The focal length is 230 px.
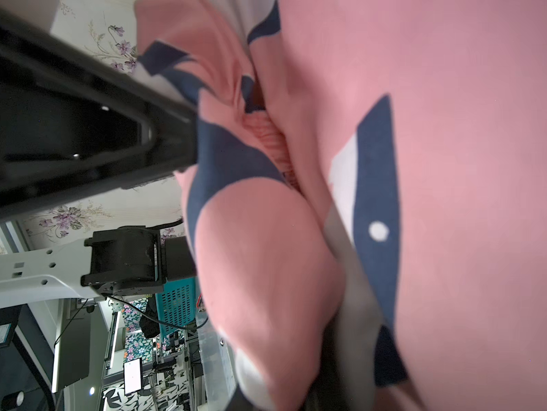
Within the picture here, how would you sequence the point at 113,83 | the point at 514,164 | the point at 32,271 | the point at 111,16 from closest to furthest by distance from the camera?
the point at 514,164 → the point at 113,83 → the point at 32,271 → the point at 111,16

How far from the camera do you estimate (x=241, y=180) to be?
0.076m

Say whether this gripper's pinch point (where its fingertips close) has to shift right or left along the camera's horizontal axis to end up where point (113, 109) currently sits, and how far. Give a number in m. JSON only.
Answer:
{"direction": "left", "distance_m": 0.054}

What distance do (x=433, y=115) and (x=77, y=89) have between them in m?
0.093

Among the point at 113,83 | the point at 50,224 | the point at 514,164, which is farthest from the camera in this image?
the point at 50,224

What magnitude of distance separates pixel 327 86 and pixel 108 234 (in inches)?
14.30

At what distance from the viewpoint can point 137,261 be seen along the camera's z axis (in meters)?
0.330

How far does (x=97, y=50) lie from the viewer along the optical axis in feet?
1.548

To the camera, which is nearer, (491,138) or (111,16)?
(491,138)

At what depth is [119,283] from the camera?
320 millimetres

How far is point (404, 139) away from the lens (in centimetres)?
4.8

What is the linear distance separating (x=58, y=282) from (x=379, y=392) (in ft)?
1.208

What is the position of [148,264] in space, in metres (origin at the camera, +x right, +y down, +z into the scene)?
(-0.178, 0.080, 0.336)

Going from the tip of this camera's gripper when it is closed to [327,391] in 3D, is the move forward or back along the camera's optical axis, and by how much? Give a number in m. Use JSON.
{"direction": "back", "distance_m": 0.024}

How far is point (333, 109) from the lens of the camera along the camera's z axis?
0.064m

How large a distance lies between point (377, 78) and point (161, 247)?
1.226 ft

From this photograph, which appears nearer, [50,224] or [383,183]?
[383,183]

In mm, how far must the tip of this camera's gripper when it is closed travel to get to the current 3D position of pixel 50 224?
827

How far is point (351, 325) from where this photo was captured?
7.4 centimetres

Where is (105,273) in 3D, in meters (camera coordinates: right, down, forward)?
(-0.219, 0.083, 0.307)

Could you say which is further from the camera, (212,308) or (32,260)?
(32,260)

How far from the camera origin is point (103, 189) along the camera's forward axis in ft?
0.278

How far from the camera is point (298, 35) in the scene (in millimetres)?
71

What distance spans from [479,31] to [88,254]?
1.288 ft

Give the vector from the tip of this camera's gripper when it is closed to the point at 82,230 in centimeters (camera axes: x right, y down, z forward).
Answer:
(-55.0, 1.6, 58.1)

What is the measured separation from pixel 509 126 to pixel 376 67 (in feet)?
0.089

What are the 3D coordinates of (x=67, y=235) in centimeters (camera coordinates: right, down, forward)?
(-58.5, 8.0, 67.4)
